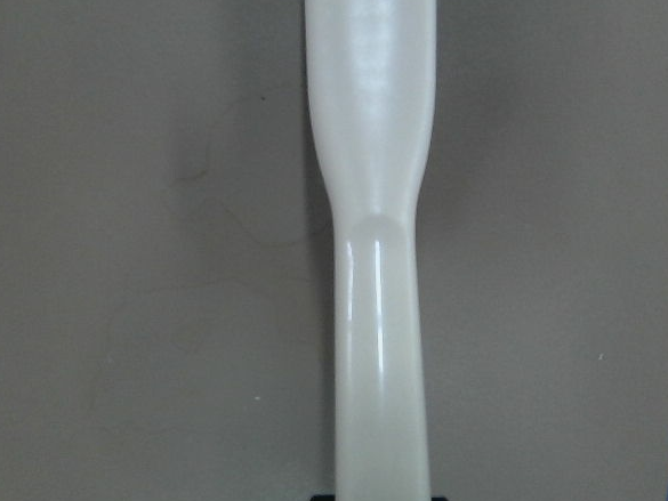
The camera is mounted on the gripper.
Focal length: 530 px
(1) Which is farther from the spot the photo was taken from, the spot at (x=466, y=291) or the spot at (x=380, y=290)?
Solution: the spot at (x=466, y=291)
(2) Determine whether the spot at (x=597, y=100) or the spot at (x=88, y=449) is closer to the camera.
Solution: the spot at (x=597, y=100)
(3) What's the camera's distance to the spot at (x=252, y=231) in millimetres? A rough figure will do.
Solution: ~237 mm
